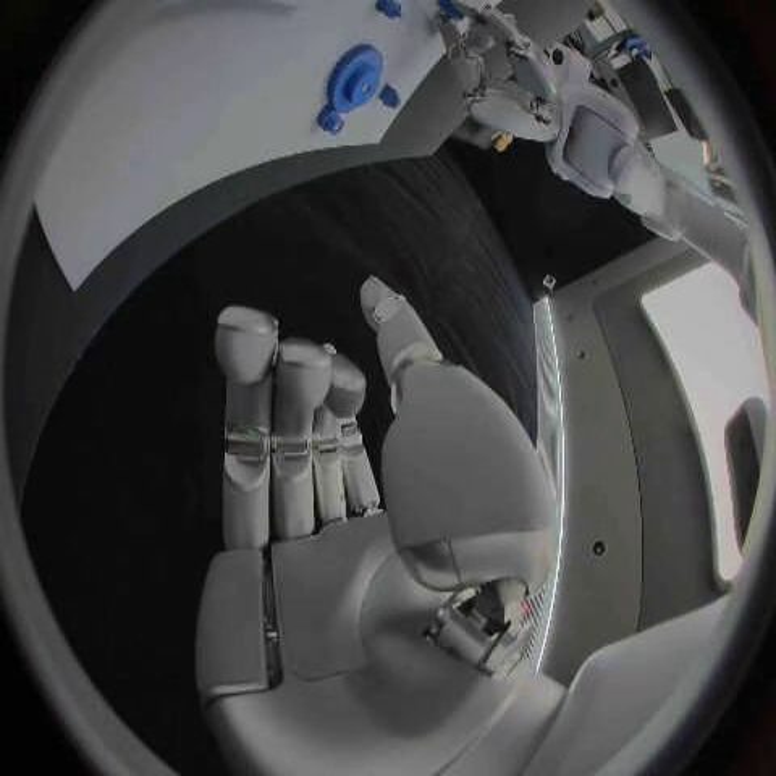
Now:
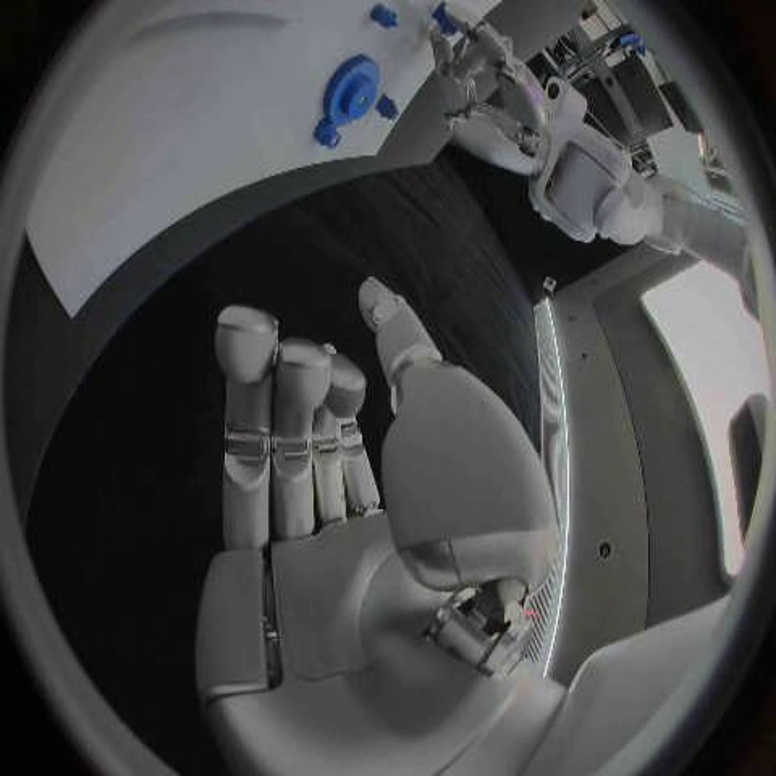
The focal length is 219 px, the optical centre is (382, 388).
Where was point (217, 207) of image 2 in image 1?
[216, 190]
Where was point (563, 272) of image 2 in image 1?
[563, 271]
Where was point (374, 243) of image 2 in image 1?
[374, 235]
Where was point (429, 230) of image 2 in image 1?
[430, 224]
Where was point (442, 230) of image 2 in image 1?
[443, 225]
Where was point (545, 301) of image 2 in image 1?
[545, 299]
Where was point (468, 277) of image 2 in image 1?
[468, 272]
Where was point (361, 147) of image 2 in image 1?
[364, 135]
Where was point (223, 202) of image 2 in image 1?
[223, 185]
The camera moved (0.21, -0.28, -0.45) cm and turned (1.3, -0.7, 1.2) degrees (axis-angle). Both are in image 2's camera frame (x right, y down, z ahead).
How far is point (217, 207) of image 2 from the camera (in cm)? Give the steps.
Same point in image 1: (216, 190)
Lens distortion: too large to triangulate
Estimated depth: about 13.4 cm
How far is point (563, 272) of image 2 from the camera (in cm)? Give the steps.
Same point in image 1: (563, 271)
Lens distortion: too large to triangulate
Estimated depth: about 183.3 cm
